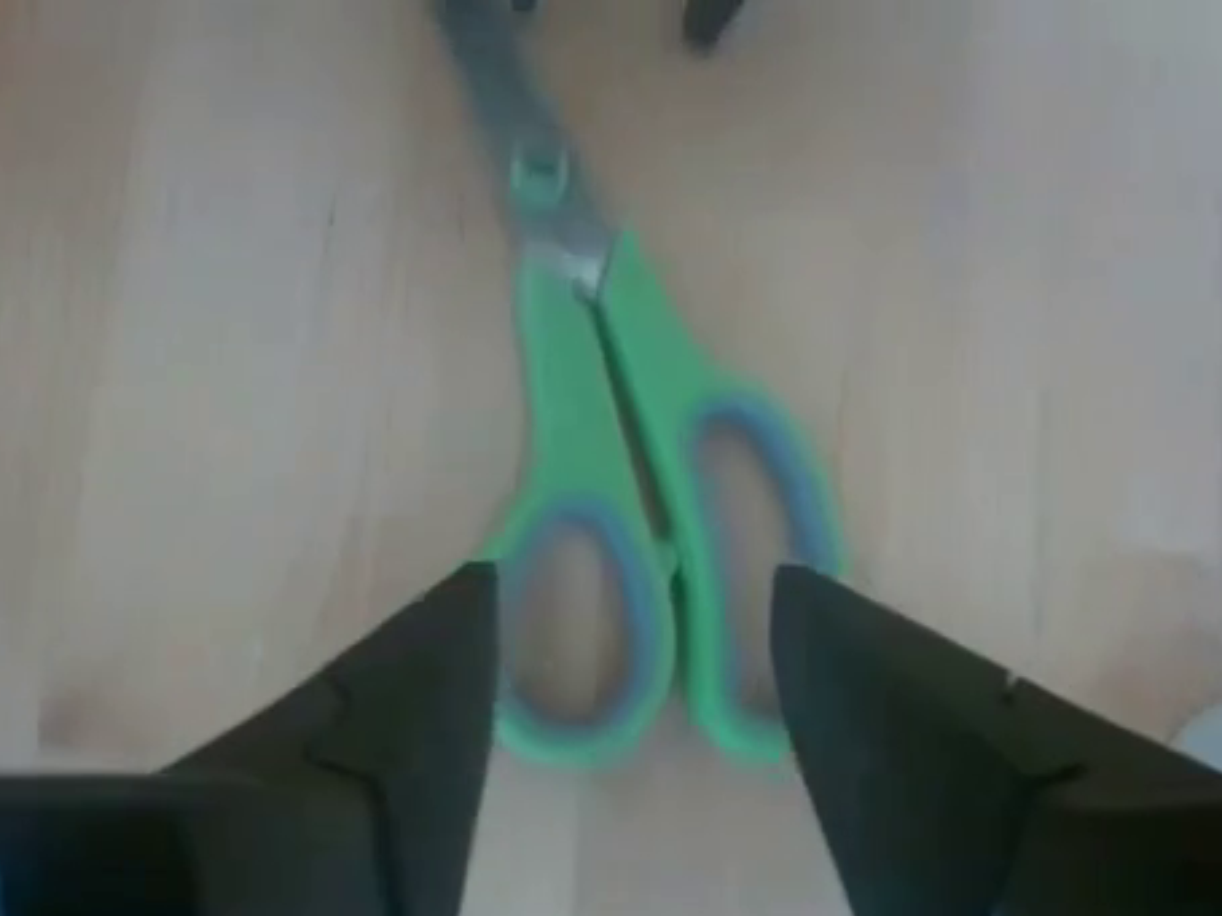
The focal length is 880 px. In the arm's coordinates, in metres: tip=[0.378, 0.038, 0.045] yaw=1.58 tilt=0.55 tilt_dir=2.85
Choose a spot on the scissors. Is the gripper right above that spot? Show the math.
Scissors: at (616, 363)
Going straight down, the gripper lands at: (566, 636)
Error right in the picture ≈ 0.008 m
Error up in the picture ≈ 0.049 m
Picture right, in the arm's axes = (cos(yaw), sin(yaw)) = (cos(1.58), sin(1.58)) = (-0.009, 1.000)
Picture up, in the arm's axes = (-sin(yaw), cos(yaw)) = (-1.000, -0.009)
Move = error right × picture right + error up × picture up = 0.008 × (-0.009, 1.000) + 0.049 × (-1.000, -0.009) = (-0.049, 0.008) m
Target = tip + move = (0.378, 0.038) + (-0.049, 0.008) = (0.329, 0.046) m
Length of the move = √((-0.049)² + 0.008²) = 0.050 m
Lined up (within 0.02 m)? 0.050 ≥ 0.02, so no
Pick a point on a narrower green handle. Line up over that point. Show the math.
Narrower green handle: at (581, 495)
Going straight down, the gripper lands at: (566, 636)
Error right in the picture ≈ 0.002 m
Error up in the picture ≈ 0.025 m
Picture right, in the arm's axes = (cos(yaw), sin(yaw)) = (cos(1.58), sin(1.58)) = (-0.009, 1.000)
Picture up, in the arm's axes = (-sin(yaw), cos(yaw)) = (-1.000, -0.009)
Move = error right × picture right + error up × picture up = 0.002 × (-0.009, 1.000) + 0.025 × (-1.000, -0.009) = (-0.025, 0.002) m
Target = tip + move = (0.378, 0.038) + (-0.025, 0.002) = (0.353, 0.040) m
Length of the move = √((-0.025)² + 0.002²) = 0.025 m
Lined up already (within 0.02 m)? 0.025 ≥ 0.02, so no
